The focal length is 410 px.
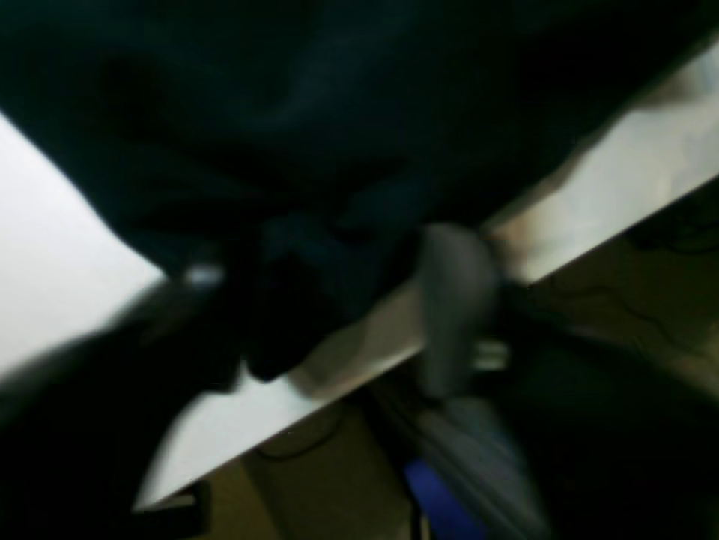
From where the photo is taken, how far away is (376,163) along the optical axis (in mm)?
119

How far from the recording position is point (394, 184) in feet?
0.388

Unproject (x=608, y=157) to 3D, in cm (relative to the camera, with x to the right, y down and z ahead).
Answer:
(8.0, -3.6, 13.4)

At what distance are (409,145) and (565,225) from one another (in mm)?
58

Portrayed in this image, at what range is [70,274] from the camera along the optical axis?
13.0cm

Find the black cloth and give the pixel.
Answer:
[321,284]

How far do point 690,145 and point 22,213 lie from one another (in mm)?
219

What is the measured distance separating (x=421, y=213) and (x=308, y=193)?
0.108 ft

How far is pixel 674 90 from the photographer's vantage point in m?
0.136

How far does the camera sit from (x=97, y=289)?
13.0cm

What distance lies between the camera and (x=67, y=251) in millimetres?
130

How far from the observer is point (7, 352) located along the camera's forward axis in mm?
129

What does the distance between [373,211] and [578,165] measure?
0.070 m

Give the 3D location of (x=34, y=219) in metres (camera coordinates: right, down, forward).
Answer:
(-0.106, -0.017, 0.128)

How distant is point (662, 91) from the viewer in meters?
0.136
